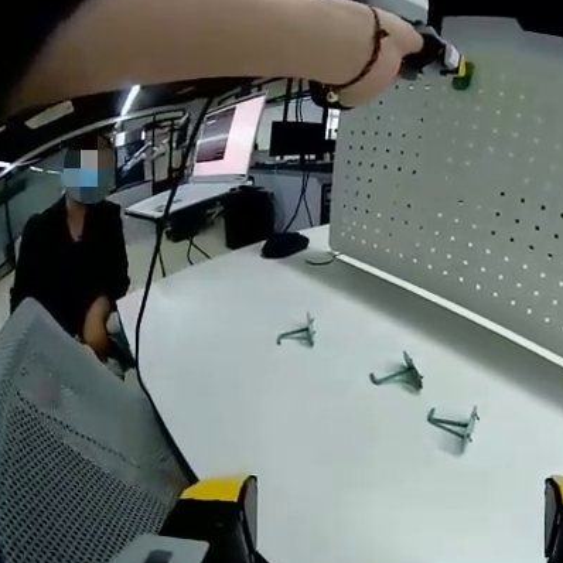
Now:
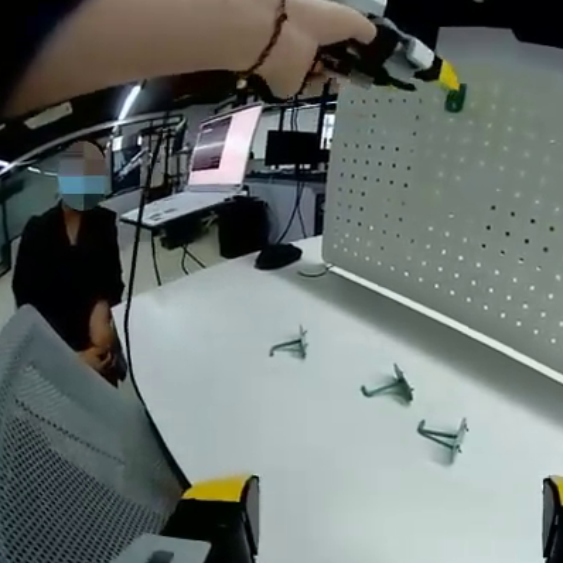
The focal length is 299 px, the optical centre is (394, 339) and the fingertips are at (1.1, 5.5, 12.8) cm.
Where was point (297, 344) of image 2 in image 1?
[305, 332]
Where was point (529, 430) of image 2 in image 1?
[540, 420]
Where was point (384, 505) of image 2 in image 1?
[392, 496]
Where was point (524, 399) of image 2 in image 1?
[535, 388]
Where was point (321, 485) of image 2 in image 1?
[328, 476]
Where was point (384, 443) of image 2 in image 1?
[392, 433]
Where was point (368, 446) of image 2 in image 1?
[377, 435]
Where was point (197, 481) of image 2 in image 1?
[202, 476]
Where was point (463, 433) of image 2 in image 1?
[474, 422]
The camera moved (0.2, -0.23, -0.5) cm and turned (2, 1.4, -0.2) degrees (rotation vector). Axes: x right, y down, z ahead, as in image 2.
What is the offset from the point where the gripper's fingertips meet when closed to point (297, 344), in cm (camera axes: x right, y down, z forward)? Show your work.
Same point in image 1: (305, 332)
Lens distortion: small
With the camera's turn undone = (305, 332) rotated by (-2, -1.4, 0.2) degrees = (297, 342)
Parallax in y = 342 - 344 = -2 px, too small to triangulate
Depth ~ 34.3 cm
Right of the camera ~ -11.5 cm
Down from the camera ~ 0.6 cm
From the fingertips = (right, down, depth) - fingertips = (-11.5, 0.6, 34.3) - (1.1, 5.5, 12.8) = (-12.6, -4.9, 21.5) cm
Between the fingers? no
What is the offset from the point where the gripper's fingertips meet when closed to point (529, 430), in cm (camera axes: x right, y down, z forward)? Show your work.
Same point in image 1: (540, 420)
Lens distortion: too large to triangulate
Depth ~ 27.9 cm
Right of the camera ~ 14.1 cm
Down from the camera ~ 9.5 cm
From the fingertips = (right, down, depth) - fingertips = (14.1, 9.5, 27.9) - (1.1, 5.5, 12.8) = (13.0, 4.0, 15.1) cm
Between the fingers? no
